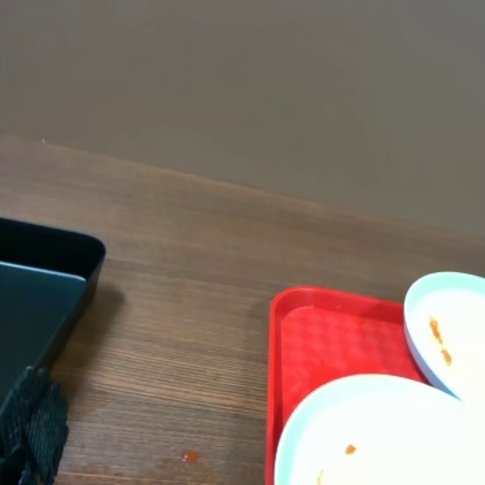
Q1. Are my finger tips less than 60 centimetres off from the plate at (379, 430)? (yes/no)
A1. yes

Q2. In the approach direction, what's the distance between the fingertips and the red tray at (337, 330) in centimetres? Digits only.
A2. 24.5

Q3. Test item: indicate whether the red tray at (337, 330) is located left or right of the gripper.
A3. right

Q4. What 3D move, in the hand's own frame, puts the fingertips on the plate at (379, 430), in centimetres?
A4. right 6.9, down 18.0, forward 14.6

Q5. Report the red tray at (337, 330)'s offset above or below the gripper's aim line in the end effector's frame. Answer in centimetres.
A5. down 16.9

